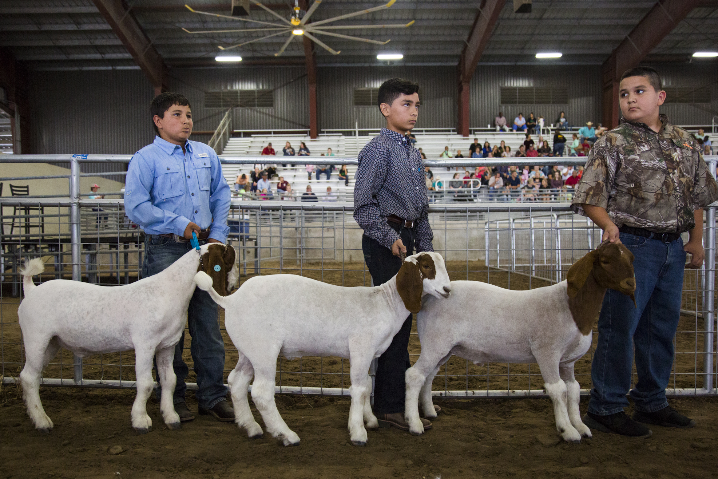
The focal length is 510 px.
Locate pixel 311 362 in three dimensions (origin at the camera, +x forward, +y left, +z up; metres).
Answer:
(4.92, 0.46, -1.19)

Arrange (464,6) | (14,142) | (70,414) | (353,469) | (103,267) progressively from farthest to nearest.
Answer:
(14,142)
(464,6)
(103,267)
(70,414)
(353,469)

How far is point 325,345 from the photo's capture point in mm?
2848

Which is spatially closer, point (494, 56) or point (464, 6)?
point (464, 6)

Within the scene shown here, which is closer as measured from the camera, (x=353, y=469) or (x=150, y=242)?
(x=353, y=469)

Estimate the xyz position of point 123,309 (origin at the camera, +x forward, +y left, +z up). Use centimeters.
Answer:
(296, 137, -41)

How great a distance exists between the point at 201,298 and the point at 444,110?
2518cm

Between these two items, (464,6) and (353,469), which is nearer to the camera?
(353,469)

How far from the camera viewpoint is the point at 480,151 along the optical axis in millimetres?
22529

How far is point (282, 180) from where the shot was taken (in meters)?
19.2

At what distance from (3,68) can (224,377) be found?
85.7 feet

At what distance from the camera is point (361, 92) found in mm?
26737

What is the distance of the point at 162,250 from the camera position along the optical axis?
3.30 metres

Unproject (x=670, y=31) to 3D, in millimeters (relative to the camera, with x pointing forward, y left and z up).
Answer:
(20536, -12617, 8408)

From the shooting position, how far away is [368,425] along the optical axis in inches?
120

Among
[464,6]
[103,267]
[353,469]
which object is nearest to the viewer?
[353,469]

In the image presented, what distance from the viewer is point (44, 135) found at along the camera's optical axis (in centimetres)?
2598

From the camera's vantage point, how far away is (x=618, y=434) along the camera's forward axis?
2978mm

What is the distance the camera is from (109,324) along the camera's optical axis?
2948mm

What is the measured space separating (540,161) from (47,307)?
3419 mm

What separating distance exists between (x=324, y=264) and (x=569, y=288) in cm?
1015

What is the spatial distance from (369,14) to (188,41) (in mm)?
8540

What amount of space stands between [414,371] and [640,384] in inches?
58.5
